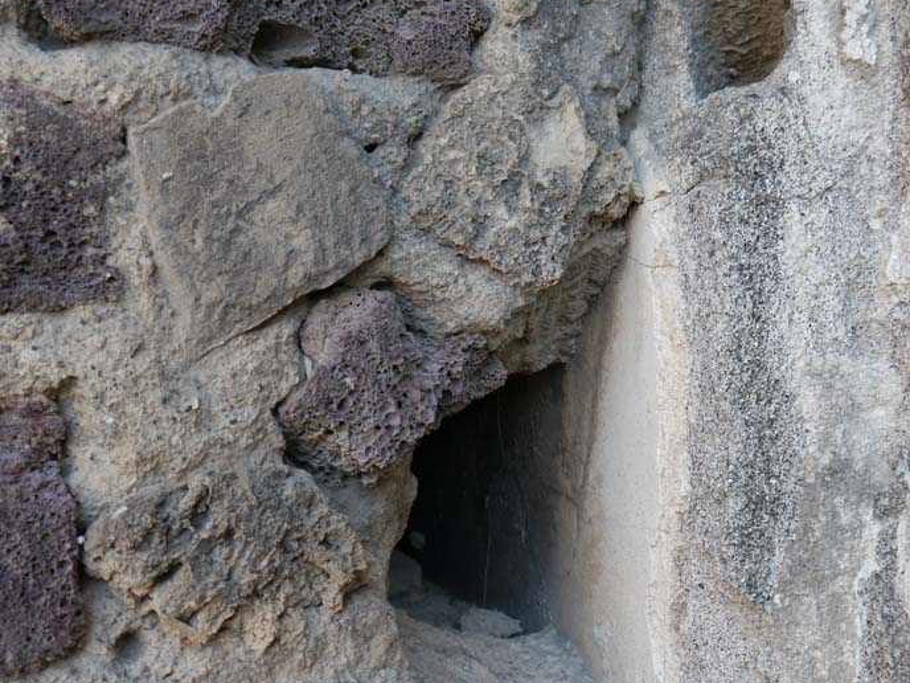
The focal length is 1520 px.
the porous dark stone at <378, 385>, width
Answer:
0.126 metres
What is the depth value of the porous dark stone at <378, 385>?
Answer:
0.883 metres
